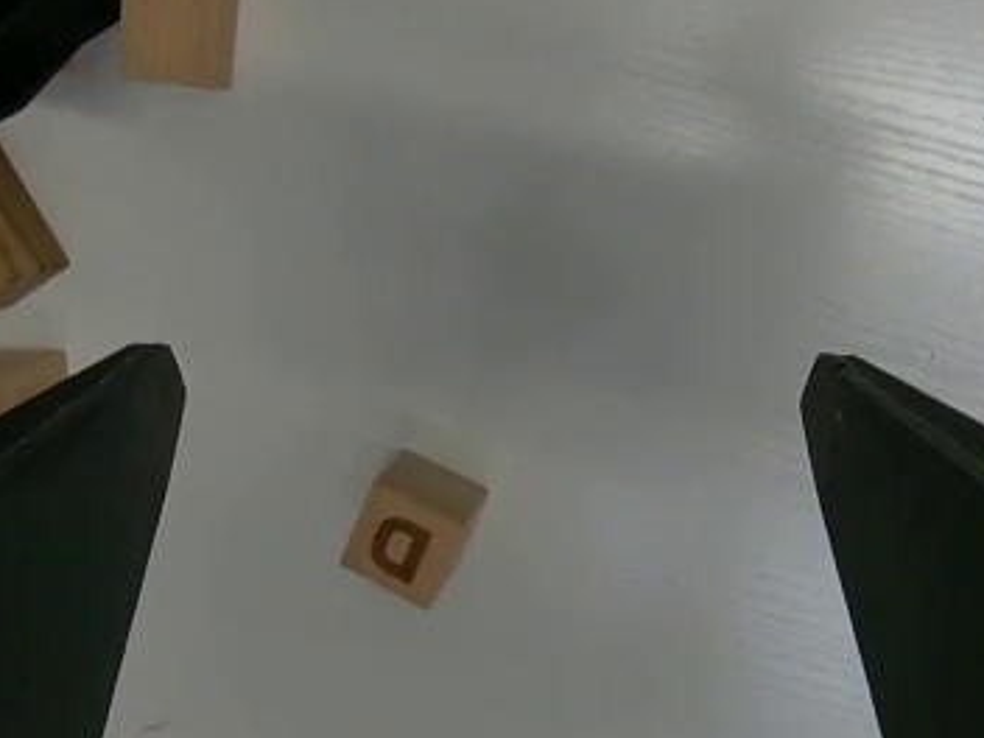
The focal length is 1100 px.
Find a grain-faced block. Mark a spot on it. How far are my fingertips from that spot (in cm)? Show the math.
Where the fingertips would meet: at (483, 380), depth ≈ 14.9 cm
Grain-faced block: at (417, 515), depth ≈ 31.5 cm
Forward = object depth - fingertip depth = 31.5 - 14.9 = 16.6 cm
Right of the fingertips ≈ -2.2 cm
Down from the fingertips ≈ 6.3 cm
Total distance = √(forward² + right² + down²) = √(16.6² + (-2.2)² + 6.3²) = 17.9 cm
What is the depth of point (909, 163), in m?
0.30
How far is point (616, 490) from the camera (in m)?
0.33
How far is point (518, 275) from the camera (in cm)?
32.8
